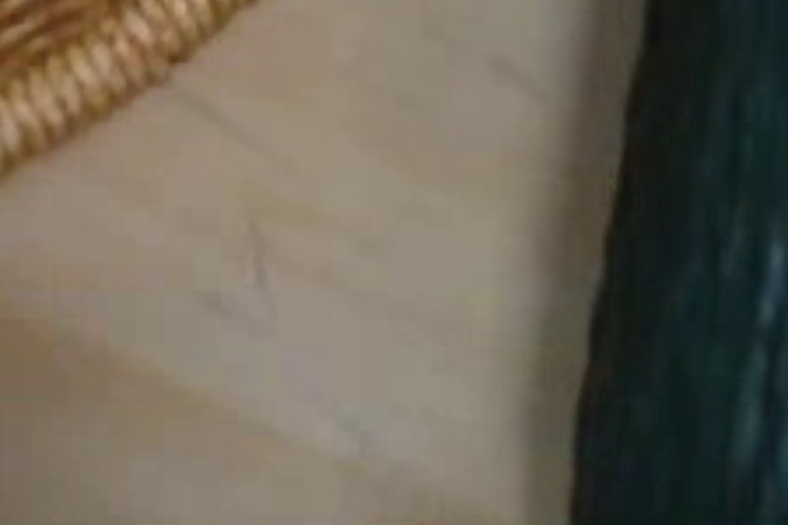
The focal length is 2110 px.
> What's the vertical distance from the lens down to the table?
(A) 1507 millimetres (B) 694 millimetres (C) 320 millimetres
C
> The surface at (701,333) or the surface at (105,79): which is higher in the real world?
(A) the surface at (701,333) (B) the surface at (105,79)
B
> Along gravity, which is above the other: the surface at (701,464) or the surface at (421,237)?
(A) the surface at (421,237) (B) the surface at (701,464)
B
